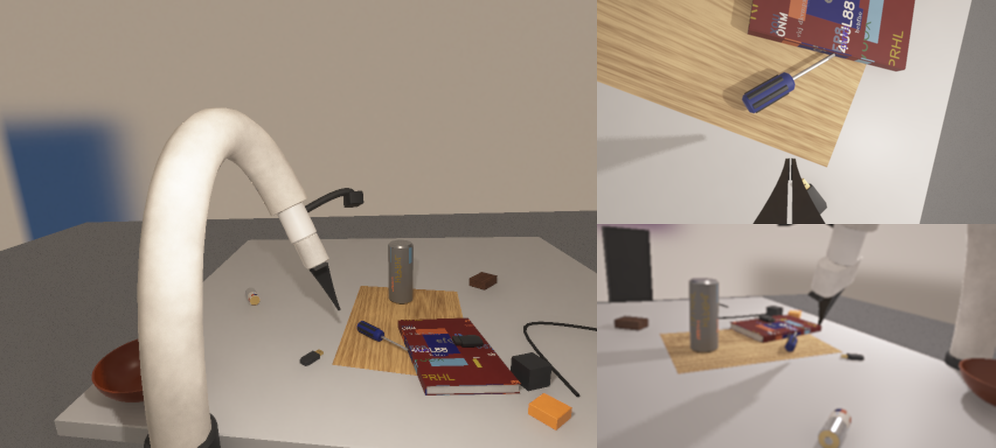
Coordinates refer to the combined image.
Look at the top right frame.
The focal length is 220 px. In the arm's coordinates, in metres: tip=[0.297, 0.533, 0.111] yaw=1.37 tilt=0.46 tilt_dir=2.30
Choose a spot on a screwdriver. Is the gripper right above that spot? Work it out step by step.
Screwdriver: at (775, 88)
Where the gripper would land: (773, 146)
Gap right in the picture: about -0.004 m
Gap up in the picture: about 0.061 m
Picture right, in the arm's axes = (cos(yaw), sin(yaw)) = (cos(1.37), sin(1.37)) = (0.199, 0.980)
Picture up, in the arm's axes = (-sin(yaw), cos(yaw)) = (-0.980, 0.199)
Move = gap right * picture right + gap up * picture up = -0.004 * (0.199, 0.980) + 0.061 * (-0.980, 0.199) = (-0.061, 0.008) m
New position = tip + move = (0.297, 0.533) + (-0.061, 0.008) = (0.236, 0.541) m
Length of the move = sqrt((-0.061)^2 + 0.008^2) = 0.062 m
Lined up (within 0.02 m)? 0.062 >= 0.02, so no
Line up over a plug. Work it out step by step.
Plug: at (815, 197)
Where the gripper would land: (773, 146)
Gap right in the picture: about 0.046 m
Gap up in the picture: about -0.058 m
Picture right, in the arm's axes = (cos(yaw), sin(yaw)) = (cos(1.37), sin(1.37)) = (0.199, 0.980)
Picture up, in the arm's axes = (-sin(yaw), cos(yaw)) = (-0.980, 0.199)
Move = gap right * picture right + gap up * picture up = 0.046 * (0.199, 0.980) + (-0.058) * (-0.980, 0.199) = (0.066, 0.034) m
New position = tip + move = (0.297, 0.533) + (0.066, 0.034) = (0.363, 0.567) m
Length of the move = sqrt(0.066^2 + 0.034^2) = 0.074 m
Already lined up (within 0.02 m)? 0.074 >= 0.02, so no
